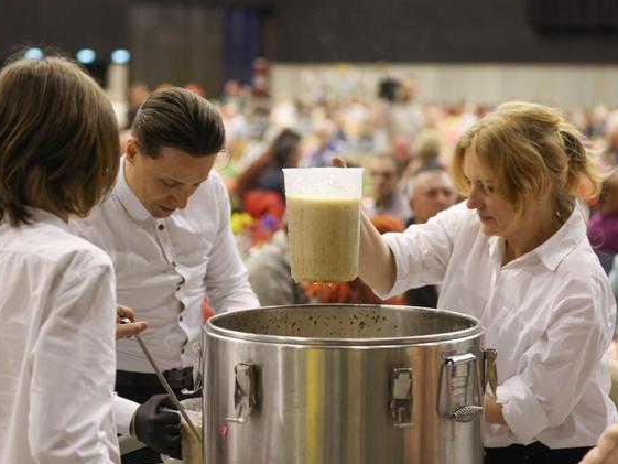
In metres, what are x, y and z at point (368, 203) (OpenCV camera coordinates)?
(0.42, -0.20, 7.98)

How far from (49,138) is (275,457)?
649 millimetres

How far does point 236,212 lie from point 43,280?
217 inches

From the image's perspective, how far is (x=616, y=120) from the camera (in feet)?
48.3

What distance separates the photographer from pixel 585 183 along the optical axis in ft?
8.22

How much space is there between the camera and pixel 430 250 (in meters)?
2.62

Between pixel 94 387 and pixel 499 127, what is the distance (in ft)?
3.64

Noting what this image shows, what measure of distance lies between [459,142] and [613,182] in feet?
14.7

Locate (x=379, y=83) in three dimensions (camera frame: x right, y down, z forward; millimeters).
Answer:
(1069, -2255, 17305)

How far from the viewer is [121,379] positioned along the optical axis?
2.67 metres

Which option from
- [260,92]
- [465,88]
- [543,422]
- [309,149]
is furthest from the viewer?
[465,88]

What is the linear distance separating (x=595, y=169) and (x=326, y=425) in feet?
3.30

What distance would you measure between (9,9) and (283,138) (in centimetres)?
1295

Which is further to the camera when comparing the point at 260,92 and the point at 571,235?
the point at 260,92

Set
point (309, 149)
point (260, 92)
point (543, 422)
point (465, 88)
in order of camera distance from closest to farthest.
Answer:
point (543, 422) < point (309, 149) < point (260, 92) < point (465, 88)

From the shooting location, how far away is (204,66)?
960 inches

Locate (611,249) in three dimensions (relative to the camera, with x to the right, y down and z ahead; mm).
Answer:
(1764, 103, 6636)

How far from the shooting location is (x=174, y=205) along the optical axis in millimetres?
2463

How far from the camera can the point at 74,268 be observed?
159 centimetres

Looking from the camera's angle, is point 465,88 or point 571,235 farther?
point 465,88

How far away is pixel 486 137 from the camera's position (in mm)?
2353

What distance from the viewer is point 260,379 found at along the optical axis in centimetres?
189
